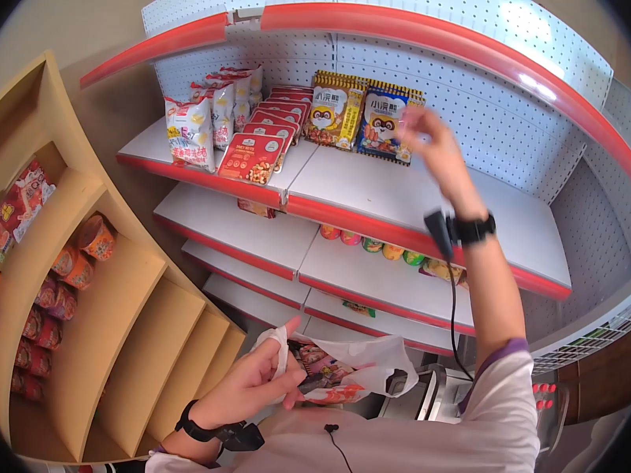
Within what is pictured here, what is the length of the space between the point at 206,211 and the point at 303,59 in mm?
621

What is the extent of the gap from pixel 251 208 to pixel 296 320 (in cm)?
61.6

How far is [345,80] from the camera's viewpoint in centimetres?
47.1

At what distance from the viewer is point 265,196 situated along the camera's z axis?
18.11 inches

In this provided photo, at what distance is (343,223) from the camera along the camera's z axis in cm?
42.3

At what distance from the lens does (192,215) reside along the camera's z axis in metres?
0.831

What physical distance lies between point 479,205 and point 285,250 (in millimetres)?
603

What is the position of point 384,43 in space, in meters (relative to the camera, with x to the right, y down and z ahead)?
(0.151, -0.409, 0.376)

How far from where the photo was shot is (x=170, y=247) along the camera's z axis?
104.2 centimetres

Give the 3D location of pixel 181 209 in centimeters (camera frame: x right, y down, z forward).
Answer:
(-52.0, -10.2, 83.2)

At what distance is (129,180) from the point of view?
0.754 m

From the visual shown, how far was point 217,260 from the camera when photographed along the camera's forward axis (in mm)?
1036

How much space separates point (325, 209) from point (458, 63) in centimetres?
43.6

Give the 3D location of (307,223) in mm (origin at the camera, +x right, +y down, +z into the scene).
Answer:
(-27, -42, 805)

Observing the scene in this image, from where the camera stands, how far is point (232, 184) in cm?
47.1

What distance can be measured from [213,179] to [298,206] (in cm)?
20.5

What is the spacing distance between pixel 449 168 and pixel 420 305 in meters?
0.532

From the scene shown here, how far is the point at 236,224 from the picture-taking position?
81.2cm
